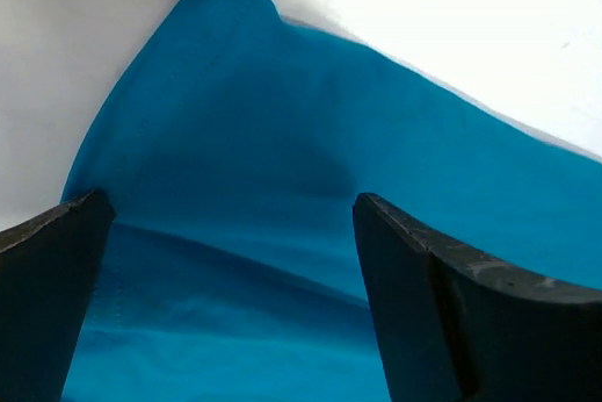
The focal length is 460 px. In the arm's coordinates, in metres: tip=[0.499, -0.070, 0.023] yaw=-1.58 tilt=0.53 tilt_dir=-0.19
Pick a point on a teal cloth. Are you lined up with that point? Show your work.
Teal cloth: at (233, 149)
Going straight down, the gripper lands at: (227, 202)
Gap right in the picture ≈ 0.002 m
Gap up in the picture ≈ 0.020 m
Picture right, in the arm's axes = (cos(yaw), sin(yaw)) = (cos(-1.58), sin(-1.58)) = (-0.009, -1.000)
Picture up, in the arm's axes = (-sin(yaw), cos(yaw)) = (1.000, -0.009)
Move = gap right * picture right + gap up * picture up = 0.002 * (-0.009, -1.000) + 0.020 * (1.000, -0.009) = (0.020, -0.002) m
Goal = tip + move = (0.499, -0.070) + (0.020, -0.002) = (0.519, -0.072) m
Length of the move = sqrt(0.020^2 + (-0.002)^2) = 0.02010 m
Lined up (within 0.02 m)? 0.02010 >= 0.02, so no
